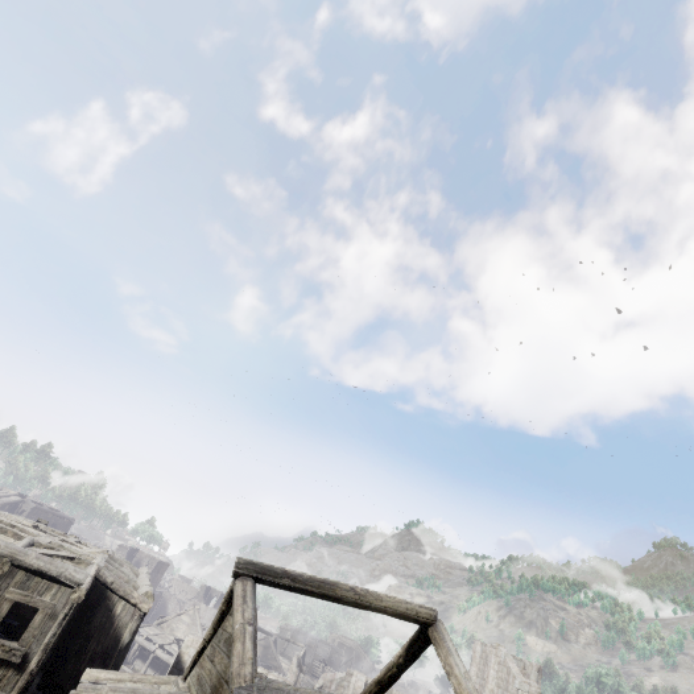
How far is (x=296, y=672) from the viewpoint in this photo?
37.0m

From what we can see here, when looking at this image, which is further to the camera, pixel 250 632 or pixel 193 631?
pixel 193 631

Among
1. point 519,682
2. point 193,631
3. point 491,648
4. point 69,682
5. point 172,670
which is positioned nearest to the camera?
point 69,682

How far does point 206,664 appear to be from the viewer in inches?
391

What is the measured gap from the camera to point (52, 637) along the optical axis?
12997mm

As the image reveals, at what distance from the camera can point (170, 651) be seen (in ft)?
139

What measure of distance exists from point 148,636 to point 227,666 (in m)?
46.2

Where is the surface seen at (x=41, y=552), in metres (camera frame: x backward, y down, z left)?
(-14.80, 6.78, 9.97)

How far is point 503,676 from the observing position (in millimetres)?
31863

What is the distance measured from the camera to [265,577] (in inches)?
385

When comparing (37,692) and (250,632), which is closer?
(250,632)

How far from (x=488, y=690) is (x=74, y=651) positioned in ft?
104

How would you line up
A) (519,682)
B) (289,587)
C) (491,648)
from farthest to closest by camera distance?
(491,648), (519,682), (289,587)

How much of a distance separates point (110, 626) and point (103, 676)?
4.44m

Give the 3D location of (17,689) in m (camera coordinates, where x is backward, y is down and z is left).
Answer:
(-12.32, 9.33, 8.86)

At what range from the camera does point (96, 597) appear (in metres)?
15.6

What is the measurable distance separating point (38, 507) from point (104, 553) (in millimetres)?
42300

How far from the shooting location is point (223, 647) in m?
9.01

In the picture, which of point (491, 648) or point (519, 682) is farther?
point (491, 648)

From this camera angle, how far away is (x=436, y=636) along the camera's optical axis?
9985 millimetres

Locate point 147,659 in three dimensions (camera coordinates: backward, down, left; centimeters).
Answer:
(-4465, 3147, 1977)

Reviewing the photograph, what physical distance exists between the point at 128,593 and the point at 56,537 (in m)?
5.27

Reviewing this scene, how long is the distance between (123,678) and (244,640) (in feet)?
21.6
